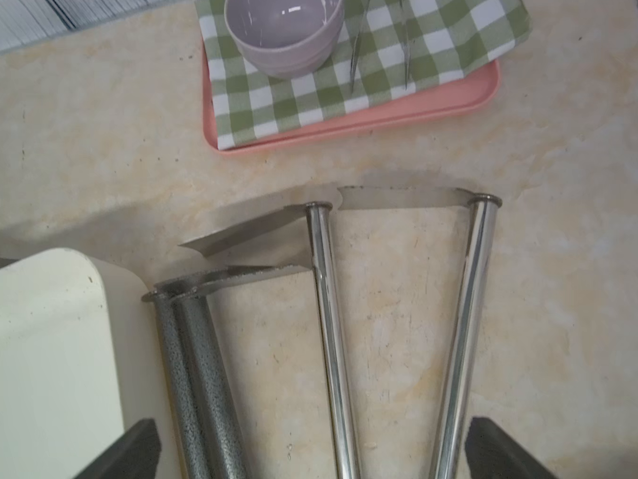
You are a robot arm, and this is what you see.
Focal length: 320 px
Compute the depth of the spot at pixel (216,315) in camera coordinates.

Somewhere near 31.5 cm.

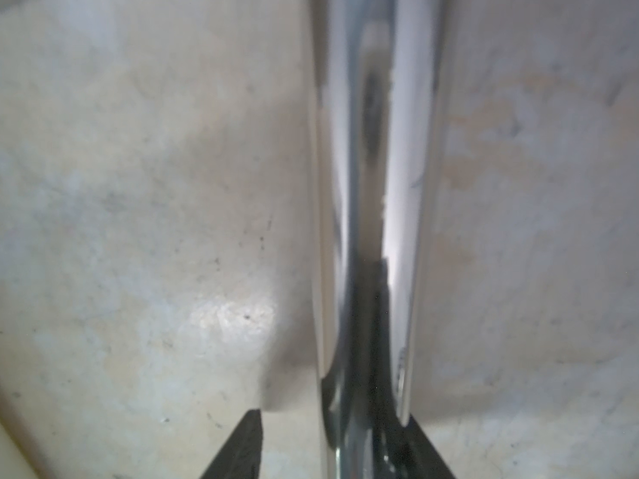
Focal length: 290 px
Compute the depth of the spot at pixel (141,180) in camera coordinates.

Somewhere near 7.6 cm.

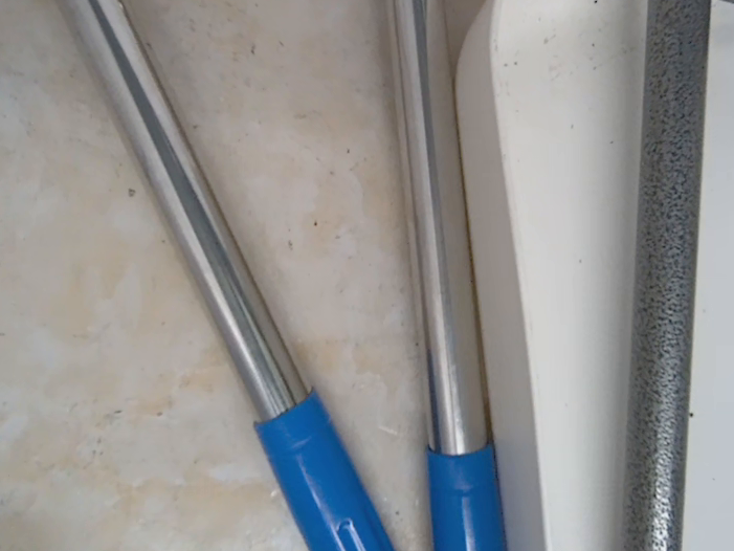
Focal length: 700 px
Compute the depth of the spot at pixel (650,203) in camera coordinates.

Somewhere near 24.3 cm.

